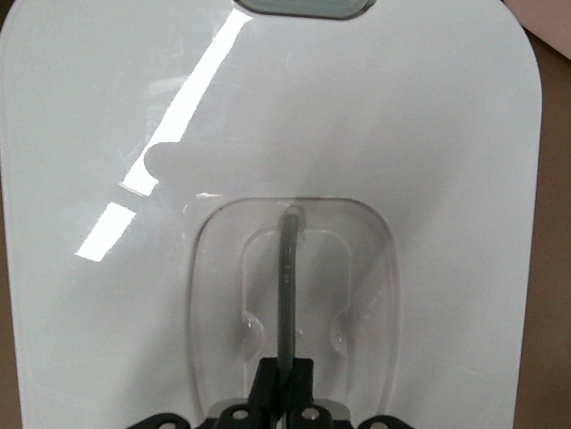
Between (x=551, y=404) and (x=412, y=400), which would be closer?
(x=412, y=400)

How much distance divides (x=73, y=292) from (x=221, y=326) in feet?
0.217

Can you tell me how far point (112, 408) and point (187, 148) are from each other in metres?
0.124

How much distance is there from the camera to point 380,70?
0.598 ft

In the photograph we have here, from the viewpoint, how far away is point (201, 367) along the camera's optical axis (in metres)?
0.196

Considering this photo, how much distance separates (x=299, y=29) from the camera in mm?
178

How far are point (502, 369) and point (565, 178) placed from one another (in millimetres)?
375

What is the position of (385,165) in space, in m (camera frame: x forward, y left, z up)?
(0.188, -0.046, 0.022)

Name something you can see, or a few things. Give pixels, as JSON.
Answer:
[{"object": "clear handle", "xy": [287, 276]}]

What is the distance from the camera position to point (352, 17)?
0.179m

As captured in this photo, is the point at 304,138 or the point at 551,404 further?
the point at 551,404

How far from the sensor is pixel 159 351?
19.2 centimetres

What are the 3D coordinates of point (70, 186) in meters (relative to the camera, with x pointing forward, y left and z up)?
(0.180, 0.090, 0.012)

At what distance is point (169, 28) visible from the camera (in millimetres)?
175

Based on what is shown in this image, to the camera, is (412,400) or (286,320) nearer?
(286,320)

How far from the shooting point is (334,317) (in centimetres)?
19.7

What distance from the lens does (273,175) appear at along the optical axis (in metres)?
0.187

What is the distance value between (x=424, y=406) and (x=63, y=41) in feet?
0.762
